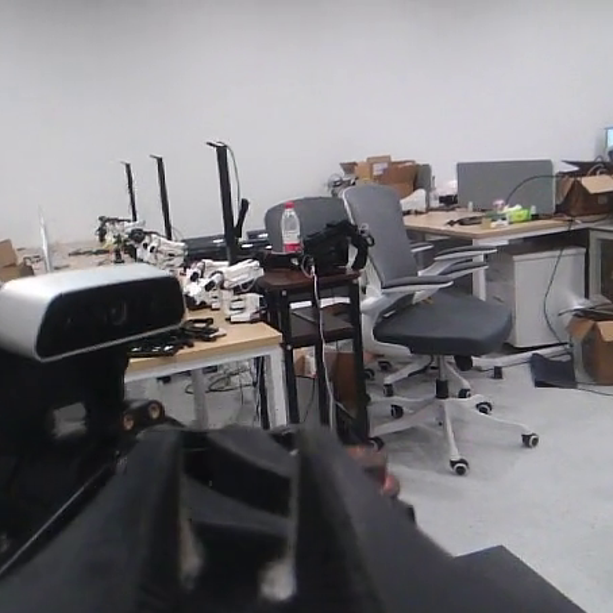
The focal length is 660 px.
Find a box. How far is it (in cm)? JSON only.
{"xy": [610, 347], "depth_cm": 307.1}
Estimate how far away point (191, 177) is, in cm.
471.4
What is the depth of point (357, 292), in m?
2.26
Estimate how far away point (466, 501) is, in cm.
229.0
